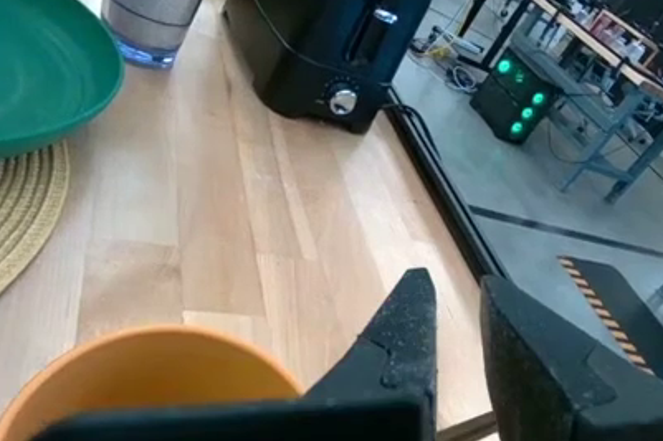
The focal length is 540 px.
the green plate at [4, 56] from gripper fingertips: 37.0 cm
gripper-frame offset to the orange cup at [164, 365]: 8.1 cm left, 3.7 cm down and 3.3 cm forward
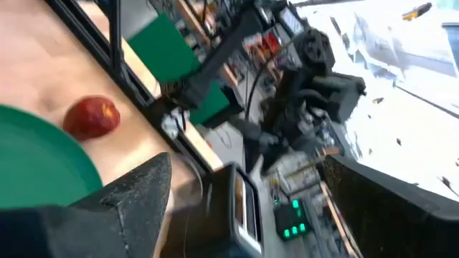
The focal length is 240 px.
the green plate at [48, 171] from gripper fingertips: 33.9 cm
